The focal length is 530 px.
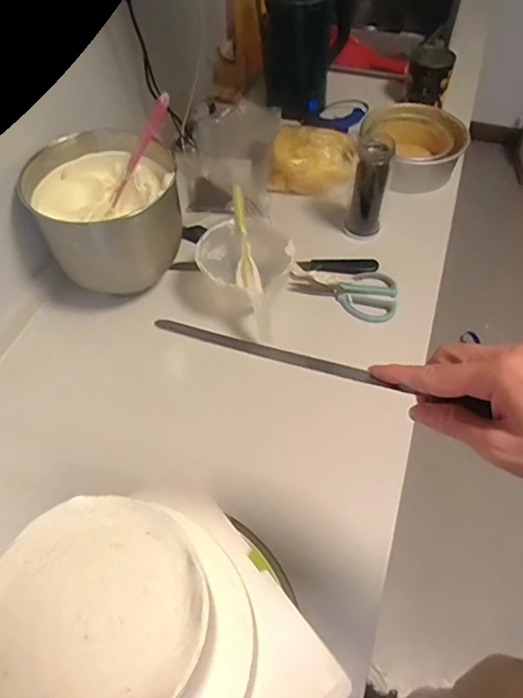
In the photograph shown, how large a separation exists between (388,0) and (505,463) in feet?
4.50

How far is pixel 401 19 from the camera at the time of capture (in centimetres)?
130.4

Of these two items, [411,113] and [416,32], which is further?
[416,32]

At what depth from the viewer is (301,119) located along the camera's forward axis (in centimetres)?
124.4

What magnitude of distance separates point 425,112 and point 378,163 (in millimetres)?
301

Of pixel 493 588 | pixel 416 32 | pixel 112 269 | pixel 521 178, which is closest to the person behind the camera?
pixel 112 269

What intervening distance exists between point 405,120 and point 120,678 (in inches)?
43.55

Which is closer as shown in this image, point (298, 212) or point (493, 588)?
point (298, 212)

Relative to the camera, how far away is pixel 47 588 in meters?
0.35

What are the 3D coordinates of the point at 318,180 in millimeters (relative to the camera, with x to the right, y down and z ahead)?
(113, -334, 1049)

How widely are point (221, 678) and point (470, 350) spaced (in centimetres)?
29.7

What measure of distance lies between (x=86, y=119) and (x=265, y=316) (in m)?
0.57

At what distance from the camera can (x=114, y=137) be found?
0.81m

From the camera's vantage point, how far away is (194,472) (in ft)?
2.33

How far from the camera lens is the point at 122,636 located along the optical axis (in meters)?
0.34

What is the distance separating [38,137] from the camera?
1.02 meters

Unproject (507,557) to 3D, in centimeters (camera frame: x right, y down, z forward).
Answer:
(65.4, 55.4, 141.3)

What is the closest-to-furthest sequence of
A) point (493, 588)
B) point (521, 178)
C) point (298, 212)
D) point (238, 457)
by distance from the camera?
point (238, 457), point (298, 212), point (493, 588), point (521, 178)

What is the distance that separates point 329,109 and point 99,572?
47.54 inches

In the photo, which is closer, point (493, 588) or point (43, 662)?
point (43, 662)

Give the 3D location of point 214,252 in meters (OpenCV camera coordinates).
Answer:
(-0.079, -0.163, 0.898)

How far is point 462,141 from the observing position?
42.66 inches

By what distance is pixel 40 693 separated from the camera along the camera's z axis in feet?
1.03
